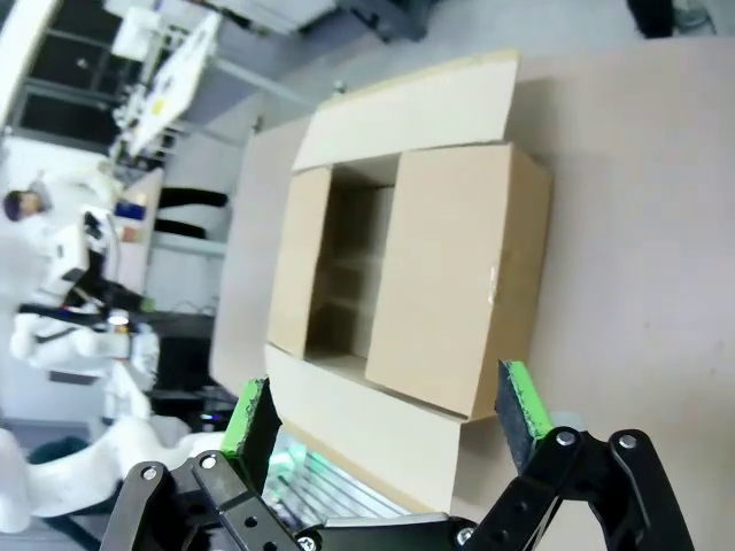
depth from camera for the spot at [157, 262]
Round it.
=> Approximately 426 cm.
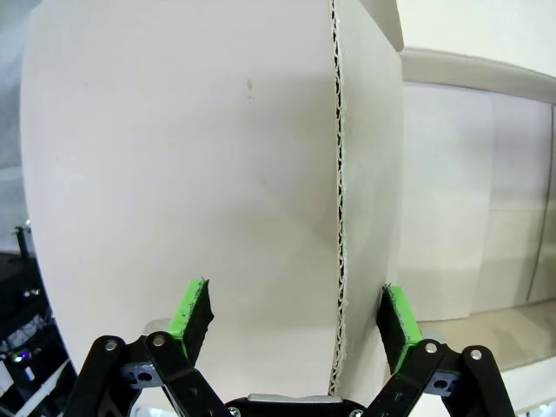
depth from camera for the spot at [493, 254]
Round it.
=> Approximately 29 cm.
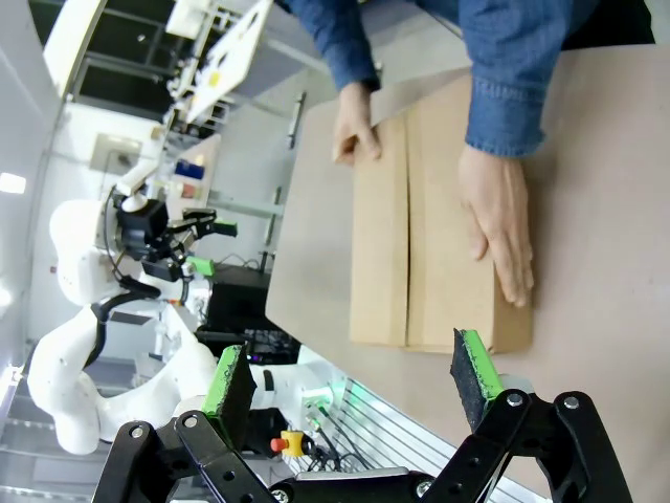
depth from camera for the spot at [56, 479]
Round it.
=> Approximately 248 cm.
